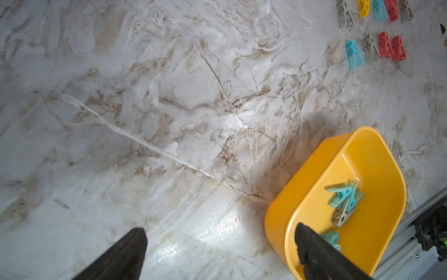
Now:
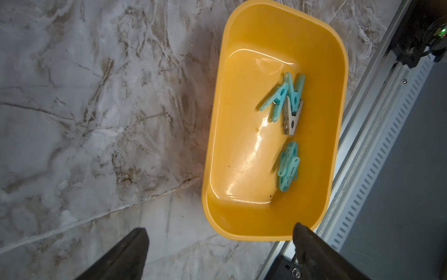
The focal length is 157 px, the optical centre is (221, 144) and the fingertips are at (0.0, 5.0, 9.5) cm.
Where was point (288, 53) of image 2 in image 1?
[361, 171]
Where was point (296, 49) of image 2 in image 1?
[369, 173]
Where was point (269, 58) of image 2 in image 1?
[347, 164]
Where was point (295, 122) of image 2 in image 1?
[344, 219]
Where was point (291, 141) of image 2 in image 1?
[334, 230]
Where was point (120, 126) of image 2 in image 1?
[247, 124]
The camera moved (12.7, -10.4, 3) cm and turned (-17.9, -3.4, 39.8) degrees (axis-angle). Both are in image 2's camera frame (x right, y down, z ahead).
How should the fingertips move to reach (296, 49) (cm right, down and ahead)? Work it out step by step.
Same point in image 1: (369, 173)
Lens distortion: small
Without the rotation = (369, 173) rotated by (17.9, 3.4, -39.8) degrees = (367, 5)
Disparity in x = 367 - 296 = 71 px
Pixels from centre = 367 - 221 = 146 px
Depth = (focal length × move right - pixels from centre × move ahead) / disparity = (157 × 12.7 - 146 × 3) / 71 = (1993.9 - 438) / 71 = 1555.9 / 71 = 21.9 cm
Right of the camera ≈ 10.5 cm
Down from the camera ≈ -12.6 cm
Offset = (right, down, depth) - fingertips = (10.5, -12.6, 21.9) - (0.0, 5.0, 9.5) = (10.5, -17.6, 12.4) cm
Between the fingers? no
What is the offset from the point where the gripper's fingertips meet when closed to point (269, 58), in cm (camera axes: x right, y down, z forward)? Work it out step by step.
Same point in image 1: (347, 164)
Lens distortion: small
Without the rotation = (347, 164) rotated by (17.9, 3.4, -39.8) degrees = (339, 15)
Disparity in x = 339 - 269 = 70 px
Pixels from centre = 339 - 221 = 118 px
Depth = (focal length × move right - pixels from centre × move ahead) / disparity = (157 × 12.7 - 118 × 3) / 70 = (1993.9 - 354) / 70 = 1639.9 / 70 = 23.4 cm
Right of the camera ≈ 7.3 cm
Down from the camera ≈ -12.0 cm
Offset = (right, down, depth) - fingertips = (7.3, -12.0, 23.4) - (0.0, 5.0, 9.5) = (7.3, -17.0, 13.9) cm
Between the fingers? no
